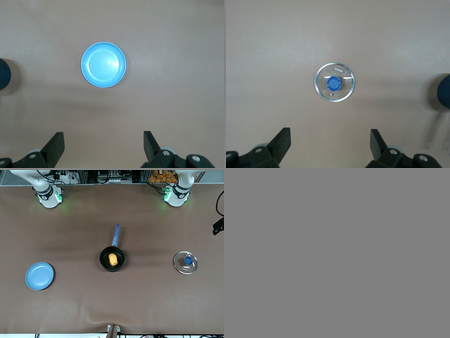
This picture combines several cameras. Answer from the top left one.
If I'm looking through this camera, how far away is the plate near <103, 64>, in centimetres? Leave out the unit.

60.8

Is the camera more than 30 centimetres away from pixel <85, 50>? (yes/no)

yes

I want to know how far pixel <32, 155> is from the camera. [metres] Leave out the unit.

0.103

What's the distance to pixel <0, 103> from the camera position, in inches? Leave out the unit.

25.3

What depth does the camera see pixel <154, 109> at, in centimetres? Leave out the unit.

62.2

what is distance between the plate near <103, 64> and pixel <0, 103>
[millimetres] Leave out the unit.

527

